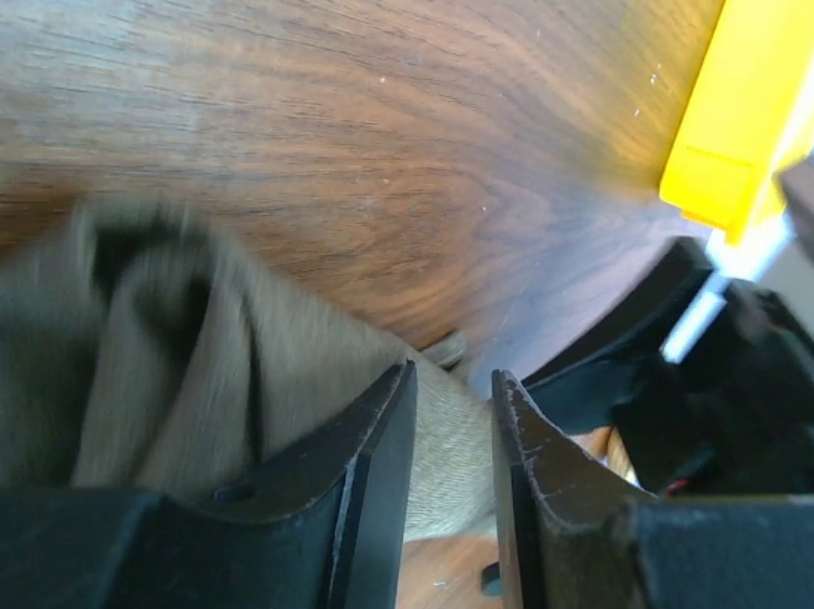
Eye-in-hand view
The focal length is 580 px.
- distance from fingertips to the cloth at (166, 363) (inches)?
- around 2.7 in
